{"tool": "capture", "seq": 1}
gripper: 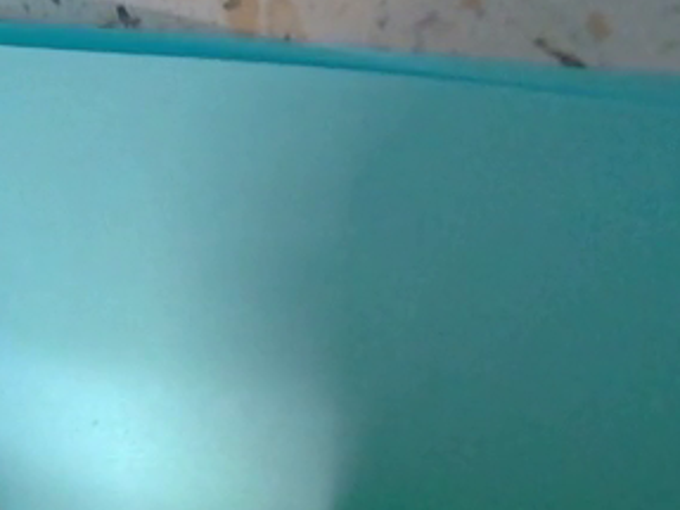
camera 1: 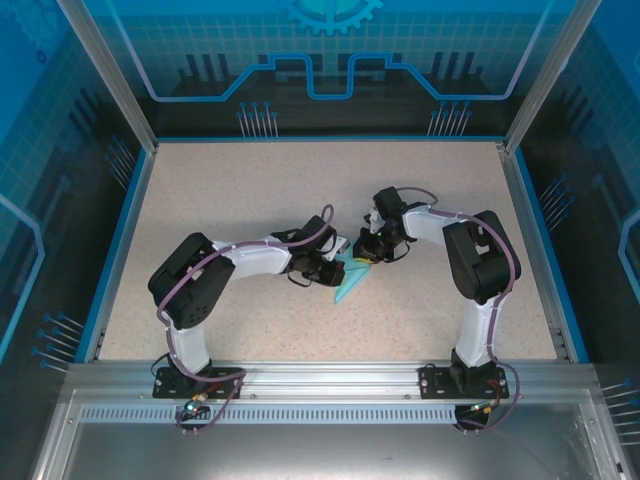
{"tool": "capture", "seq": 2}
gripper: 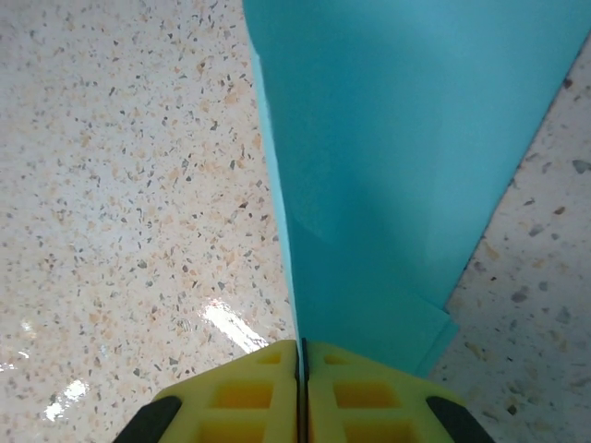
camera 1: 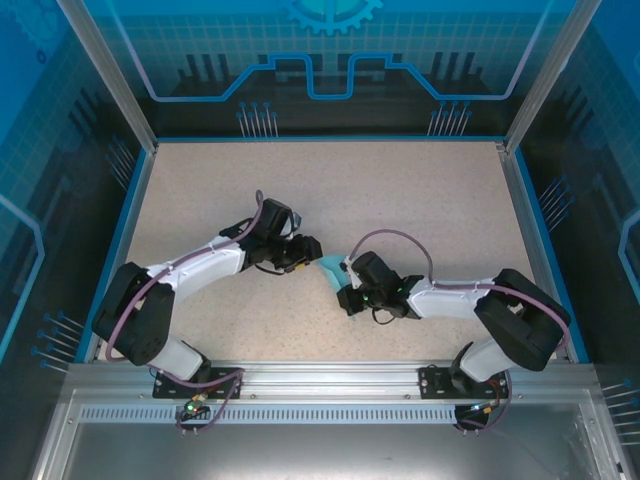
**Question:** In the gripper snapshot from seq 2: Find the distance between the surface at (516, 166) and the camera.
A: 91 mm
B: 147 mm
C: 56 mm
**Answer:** A

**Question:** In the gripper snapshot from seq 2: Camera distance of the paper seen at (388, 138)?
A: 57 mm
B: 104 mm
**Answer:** B

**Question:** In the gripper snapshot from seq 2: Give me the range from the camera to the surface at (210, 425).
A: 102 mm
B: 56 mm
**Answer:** B

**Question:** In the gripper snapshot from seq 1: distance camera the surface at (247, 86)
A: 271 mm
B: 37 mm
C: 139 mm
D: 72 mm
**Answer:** D

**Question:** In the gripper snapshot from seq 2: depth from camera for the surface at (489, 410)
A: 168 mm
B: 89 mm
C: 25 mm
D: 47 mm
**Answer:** B

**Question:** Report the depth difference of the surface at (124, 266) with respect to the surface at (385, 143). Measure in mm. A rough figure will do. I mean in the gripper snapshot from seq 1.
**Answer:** 21 mm.

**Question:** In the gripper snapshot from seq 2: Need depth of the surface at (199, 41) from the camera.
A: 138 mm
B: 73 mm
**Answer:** A

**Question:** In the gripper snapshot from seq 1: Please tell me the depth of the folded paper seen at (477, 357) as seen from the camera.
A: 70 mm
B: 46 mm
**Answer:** A

